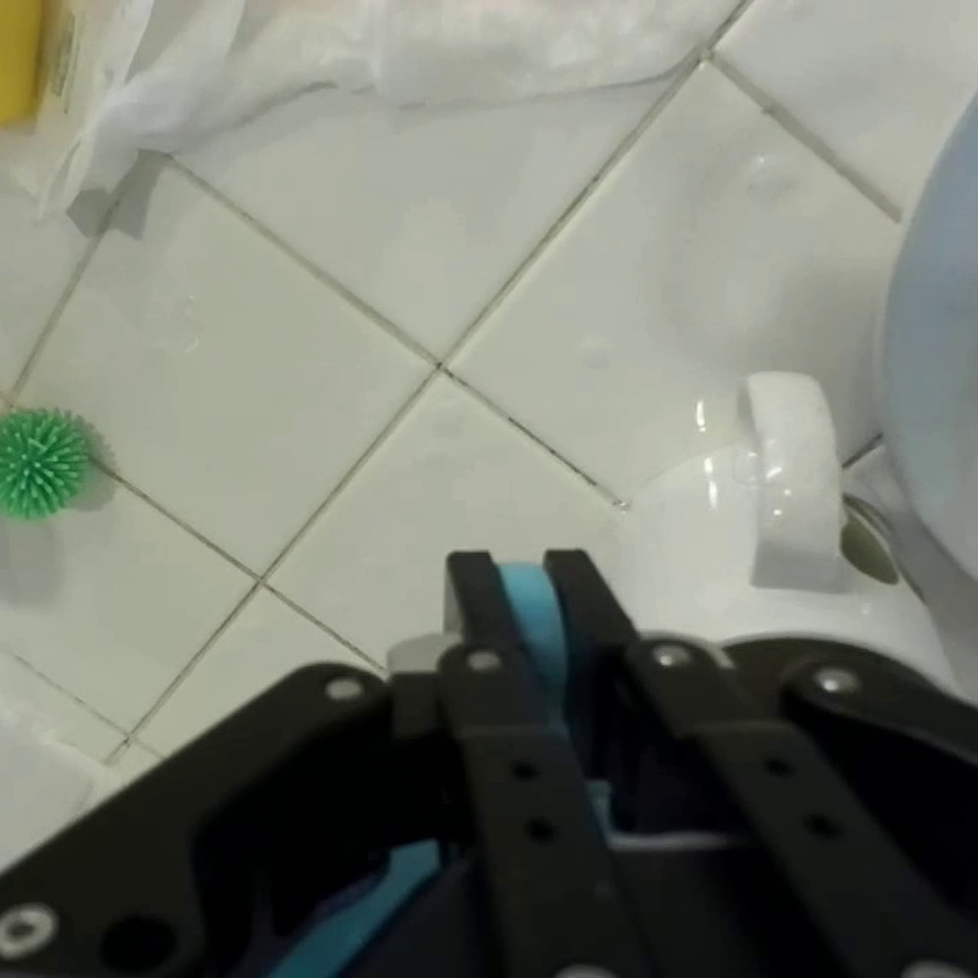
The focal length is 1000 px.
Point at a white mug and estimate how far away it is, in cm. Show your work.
Position in the image: (754, 561)
Endpoints: (784, 636), (827, 406)
Apparent size = √((827 − 784)² + (636 − 406)²) = 234 px
Actual size ≈ 5.5 cm
Depth = focal length × actual size / apparent size = 1000 × 5.5 / 234 = 23.5 cm
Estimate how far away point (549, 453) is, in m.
0.318
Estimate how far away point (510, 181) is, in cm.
28.1
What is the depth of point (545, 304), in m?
0.296
